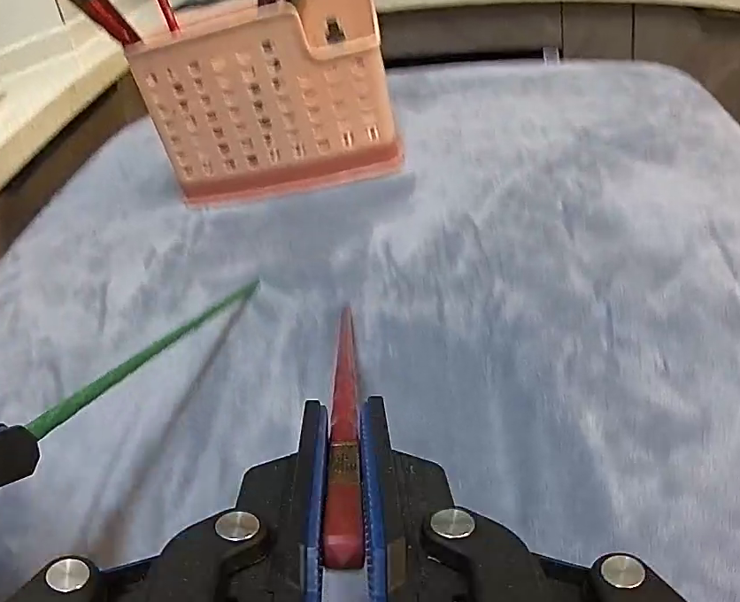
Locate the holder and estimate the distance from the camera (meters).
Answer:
(268, 113), 0.375 meters

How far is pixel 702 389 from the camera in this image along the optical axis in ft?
0.74

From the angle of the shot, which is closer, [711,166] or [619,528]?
[619,528]

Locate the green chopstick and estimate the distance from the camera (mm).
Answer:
(148, 360), 305 mm

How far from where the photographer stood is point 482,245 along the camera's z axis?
0.33 m

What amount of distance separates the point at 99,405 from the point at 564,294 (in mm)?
271

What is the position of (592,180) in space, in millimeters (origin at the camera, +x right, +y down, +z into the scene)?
(159, -85, 362)

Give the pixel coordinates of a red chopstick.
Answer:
(343, 370)

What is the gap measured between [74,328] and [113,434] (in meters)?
0.11

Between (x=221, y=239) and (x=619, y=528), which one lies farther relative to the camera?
(x=221, y=239)

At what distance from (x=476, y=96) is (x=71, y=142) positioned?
0.52 metres

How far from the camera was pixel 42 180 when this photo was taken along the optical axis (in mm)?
577

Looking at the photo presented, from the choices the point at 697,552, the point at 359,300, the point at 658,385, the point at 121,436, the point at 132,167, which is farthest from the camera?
the point at 132,167

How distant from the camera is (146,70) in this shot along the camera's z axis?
35.1 centimetres

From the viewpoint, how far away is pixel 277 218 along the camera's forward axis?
395mm

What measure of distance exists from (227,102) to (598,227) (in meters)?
0.27

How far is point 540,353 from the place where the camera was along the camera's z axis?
0.863 ft

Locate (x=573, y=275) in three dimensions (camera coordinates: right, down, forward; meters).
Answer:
(0.116, -0.014, 0.298)

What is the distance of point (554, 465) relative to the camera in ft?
0.72

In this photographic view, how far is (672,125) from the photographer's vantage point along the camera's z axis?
406 millimetres
